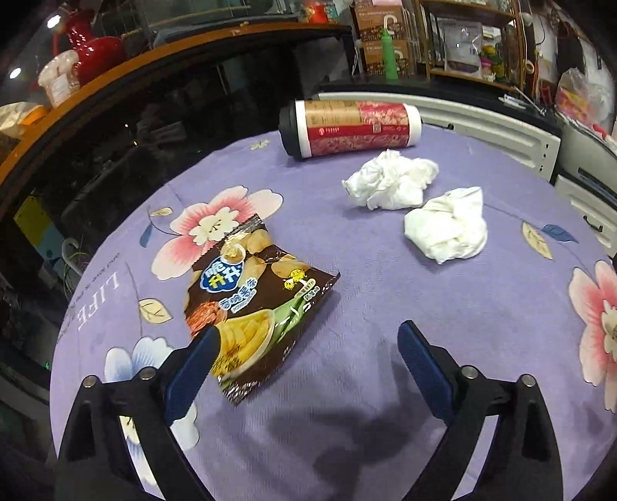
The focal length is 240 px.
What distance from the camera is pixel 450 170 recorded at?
238mm

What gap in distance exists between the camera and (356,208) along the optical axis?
0.223 m

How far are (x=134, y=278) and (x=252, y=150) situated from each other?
28.9cm

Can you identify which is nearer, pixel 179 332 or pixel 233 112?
pixel 179 332

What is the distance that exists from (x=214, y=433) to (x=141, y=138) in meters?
2.272

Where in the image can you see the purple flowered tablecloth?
[424,328]

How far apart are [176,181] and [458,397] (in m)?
0.494

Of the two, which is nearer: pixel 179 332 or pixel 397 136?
pixel 179 332

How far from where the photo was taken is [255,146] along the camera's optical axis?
1.295 feet

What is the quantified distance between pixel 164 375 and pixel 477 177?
332 mm

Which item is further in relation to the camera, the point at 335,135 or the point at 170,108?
the point at 170,108

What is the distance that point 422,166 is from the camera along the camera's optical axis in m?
0.193

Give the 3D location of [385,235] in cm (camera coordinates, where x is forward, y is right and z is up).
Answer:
(19.3, 6.4, 2.0)

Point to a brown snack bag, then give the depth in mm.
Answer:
(251, 301), 156 mm

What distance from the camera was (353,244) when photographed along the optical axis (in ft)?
0.636

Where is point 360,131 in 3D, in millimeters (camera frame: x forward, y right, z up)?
(260, 64, 158)

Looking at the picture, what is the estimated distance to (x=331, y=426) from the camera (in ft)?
0.358

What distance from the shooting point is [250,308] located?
0.496 feet

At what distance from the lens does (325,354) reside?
139 mm
